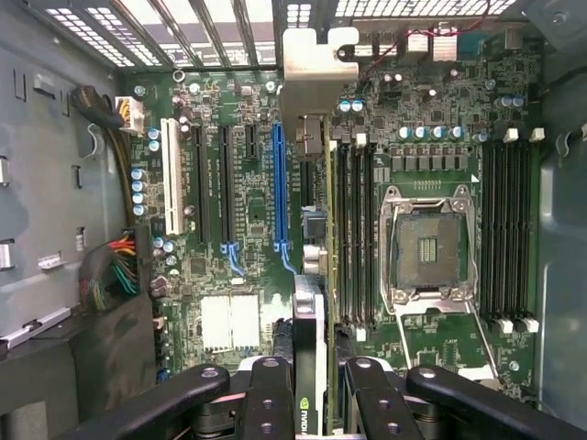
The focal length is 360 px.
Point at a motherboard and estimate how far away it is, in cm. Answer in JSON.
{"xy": [435, 151], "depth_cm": 28.1}
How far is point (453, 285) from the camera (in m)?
0.288
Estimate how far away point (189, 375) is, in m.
0.096
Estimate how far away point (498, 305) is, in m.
0.288
